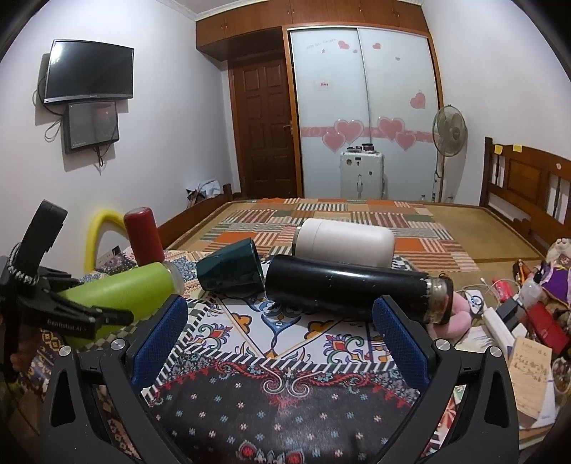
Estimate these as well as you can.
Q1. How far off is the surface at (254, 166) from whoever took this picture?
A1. 9 ft

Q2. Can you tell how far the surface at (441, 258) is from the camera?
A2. 2 ft

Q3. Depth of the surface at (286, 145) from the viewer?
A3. 9 ft

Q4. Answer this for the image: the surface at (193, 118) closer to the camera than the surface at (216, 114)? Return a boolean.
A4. True

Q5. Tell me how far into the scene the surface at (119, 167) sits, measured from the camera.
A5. 4 ft

